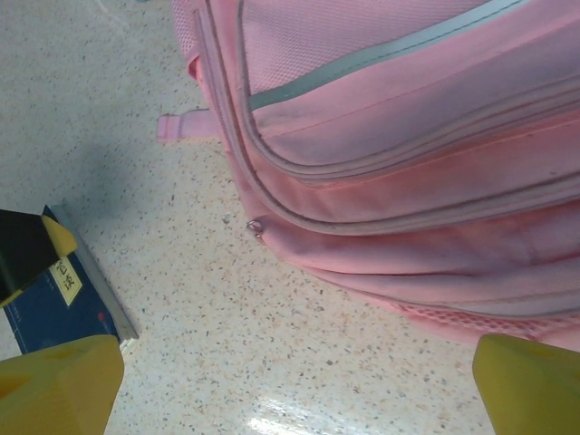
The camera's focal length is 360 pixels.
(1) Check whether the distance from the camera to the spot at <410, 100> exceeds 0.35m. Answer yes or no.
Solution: no
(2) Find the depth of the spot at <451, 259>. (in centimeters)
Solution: Maybe 15.4cm.
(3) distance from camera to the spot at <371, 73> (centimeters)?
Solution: I'd estimate 16.6cm.
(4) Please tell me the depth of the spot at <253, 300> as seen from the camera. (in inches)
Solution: Its depth is about 10.8in.
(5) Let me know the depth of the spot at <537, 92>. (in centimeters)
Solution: The depth is 13.4cm.
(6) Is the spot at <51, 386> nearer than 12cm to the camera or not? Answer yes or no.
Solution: yes
